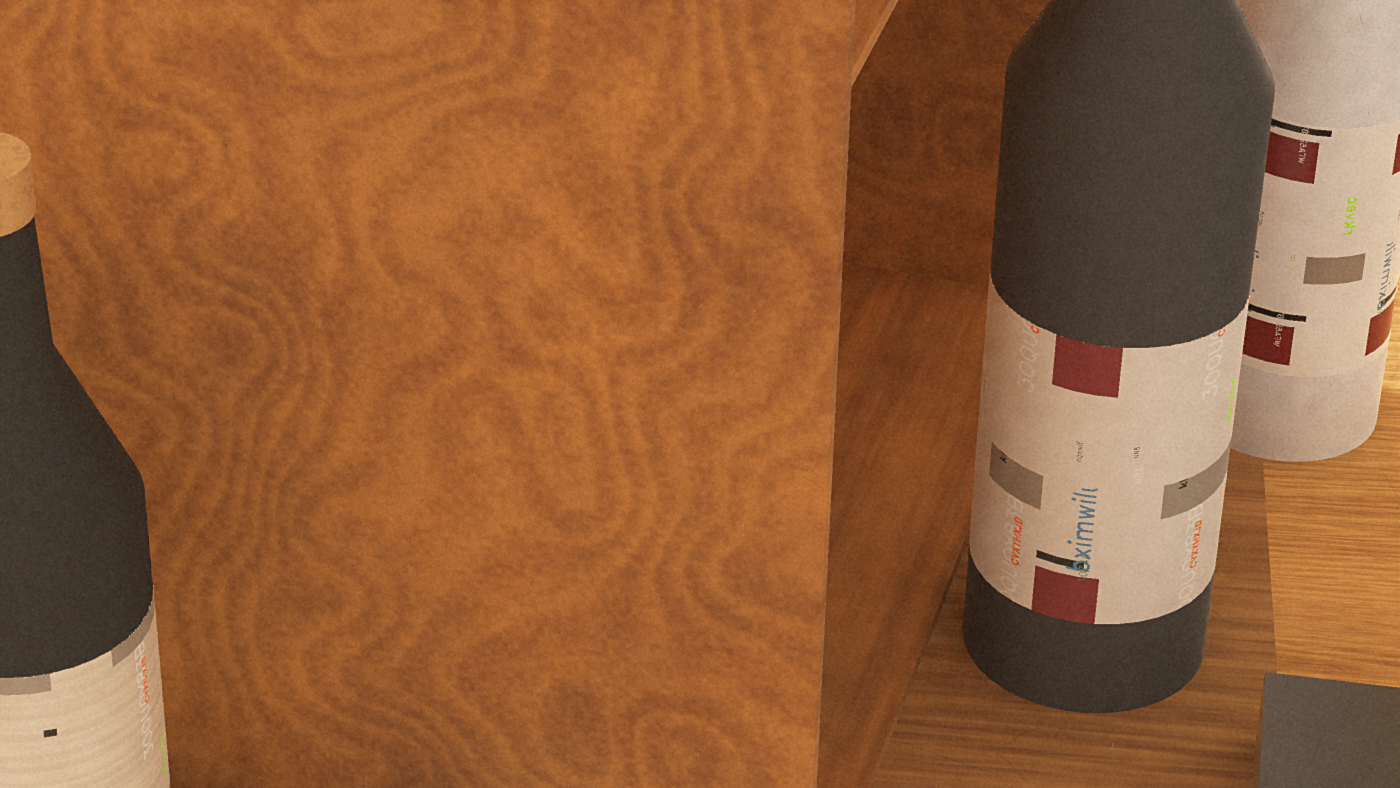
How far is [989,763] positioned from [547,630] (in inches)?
8.03

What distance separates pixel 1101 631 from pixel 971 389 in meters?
0.201

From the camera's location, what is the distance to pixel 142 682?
1.047 meters

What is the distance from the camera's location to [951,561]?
4.302 feet

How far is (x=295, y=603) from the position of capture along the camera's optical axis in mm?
1119

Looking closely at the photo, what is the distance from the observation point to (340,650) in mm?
1125

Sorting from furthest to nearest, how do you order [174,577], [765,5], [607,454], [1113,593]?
[1113,593] > [174,577] > [607,454] > [765,5]

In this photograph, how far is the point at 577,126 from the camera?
39.01 inches

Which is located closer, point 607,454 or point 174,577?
point 607,454

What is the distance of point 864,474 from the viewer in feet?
4.451

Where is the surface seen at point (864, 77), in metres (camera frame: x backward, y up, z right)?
(-1.433, 0.129, 0.067)

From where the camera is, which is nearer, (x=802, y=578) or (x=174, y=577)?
(x=802, y=578)

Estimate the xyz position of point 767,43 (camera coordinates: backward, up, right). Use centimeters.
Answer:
(-95.9, 9.5, 1.8)

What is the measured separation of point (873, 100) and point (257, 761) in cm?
42.6

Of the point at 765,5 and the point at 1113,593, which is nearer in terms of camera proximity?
the point at 765,5

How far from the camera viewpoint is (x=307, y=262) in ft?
3.426

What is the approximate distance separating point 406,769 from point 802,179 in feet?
0.903

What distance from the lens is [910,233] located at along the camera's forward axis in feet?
4.814

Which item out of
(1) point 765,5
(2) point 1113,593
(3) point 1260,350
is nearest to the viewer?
(1) point 765,5

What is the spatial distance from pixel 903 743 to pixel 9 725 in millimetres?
343

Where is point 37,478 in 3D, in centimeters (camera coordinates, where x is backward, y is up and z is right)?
(-99.3, -2.4, -18.7)

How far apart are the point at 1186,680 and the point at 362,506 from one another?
0.334 meters

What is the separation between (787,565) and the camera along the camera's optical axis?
3.458ft
